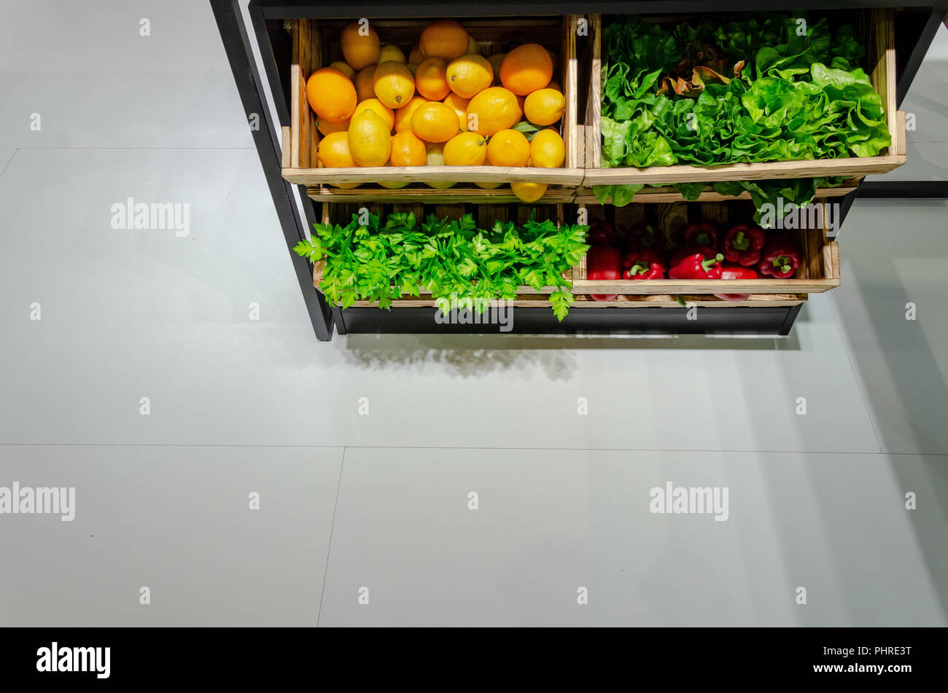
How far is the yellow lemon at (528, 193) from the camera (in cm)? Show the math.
Endpoints: (510, 187), (547, 188)
Real size ≈ 11.4 cm
Size in the image = √((547 − 510)² + (188 − 187)²) = 37 px
Focal length ≈ 670 px
Depth = focal length × real size / size in the image = 670 × 11.4 / 37 = 206.4 cm
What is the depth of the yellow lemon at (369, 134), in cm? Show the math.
Endpoints: (369, 109), (369, 167)
Real size ≈ 17.0 cm
Size in the image = 167 − 109 = 58 px
Depth = focal length × real size / size in the image = 670 × 17.0 / 58 = 196.4 cm
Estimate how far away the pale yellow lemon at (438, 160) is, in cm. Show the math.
Endpoints: (441, 143), (440, 189)
Real size ≈ 14.3 cm
Size in the image = √((441 − 440)² + (189 − 143)²) = 46 px
Depth = focal length × real size / size in the image = 670 × 14.3 / 46 = 208.3 cm
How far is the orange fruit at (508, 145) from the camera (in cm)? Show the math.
Endpoints: (486, 147), (529, 147)
Real size ≈ 12.8 cm
Size in the image = 529 − 486 = 43 px
Depth = focal length × real size / size in the image = 670 × 12.8 / 43 = 199.4 cm
